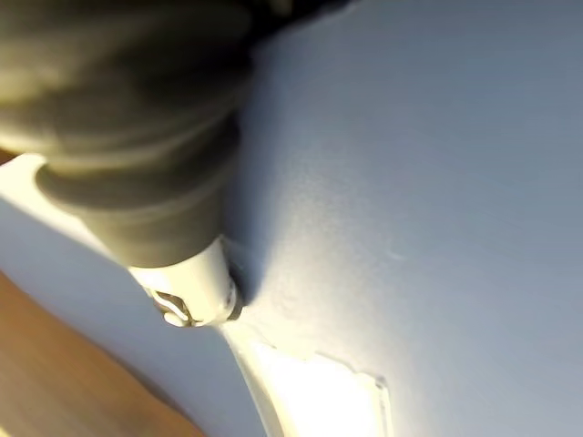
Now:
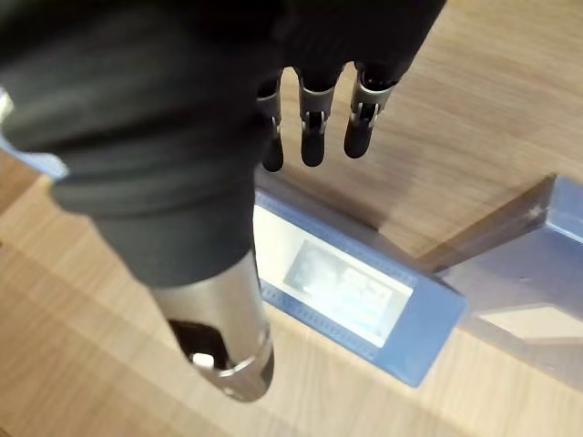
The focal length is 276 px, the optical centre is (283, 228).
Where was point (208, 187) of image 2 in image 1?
on the gripper
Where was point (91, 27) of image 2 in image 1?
on the gripper
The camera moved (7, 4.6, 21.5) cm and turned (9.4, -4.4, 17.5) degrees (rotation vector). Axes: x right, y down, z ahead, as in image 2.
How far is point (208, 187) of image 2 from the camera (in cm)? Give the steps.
Same point in image 1: it moves with the camera, so can't triangulate
Depth by eye ≈ 5.2 cm
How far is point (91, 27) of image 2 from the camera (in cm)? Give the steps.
Same point in image 1: it moves with the camera, so can't triangulate
Depth by eye ≈ 4.0 cm
